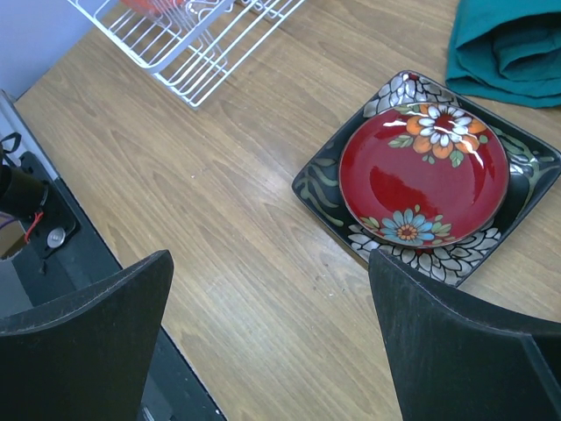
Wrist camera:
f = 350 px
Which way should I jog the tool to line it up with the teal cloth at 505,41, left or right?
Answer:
right
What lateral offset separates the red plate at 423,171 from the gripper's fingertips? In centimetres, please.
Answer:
right: 15.0
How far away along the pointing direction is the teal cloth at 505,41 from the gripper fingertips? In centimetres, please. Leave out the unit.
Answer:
28.4
